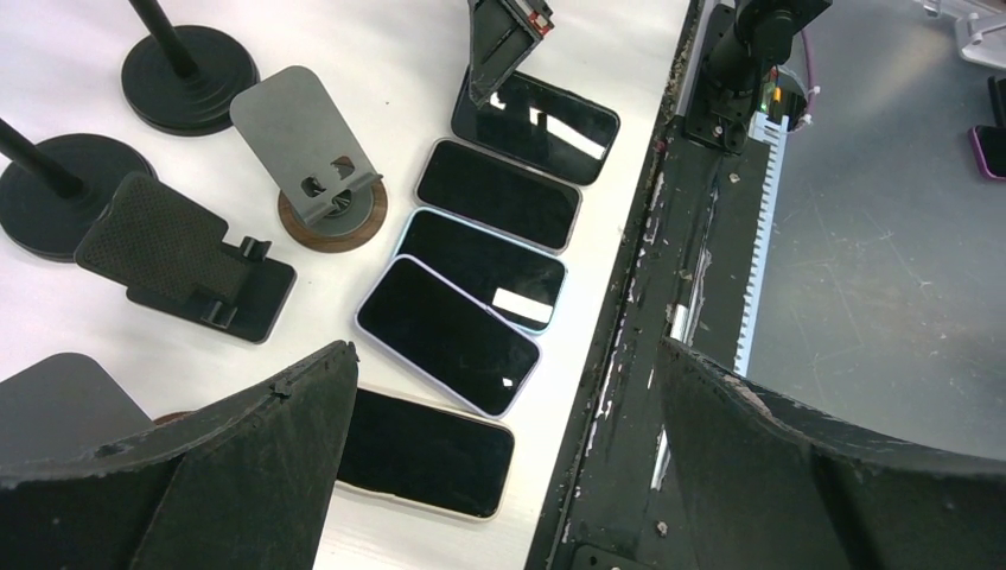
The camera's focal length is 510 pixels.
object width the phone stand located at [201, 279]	5.5 inches
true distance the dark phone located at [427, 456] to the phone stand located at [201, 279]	8.2 inches
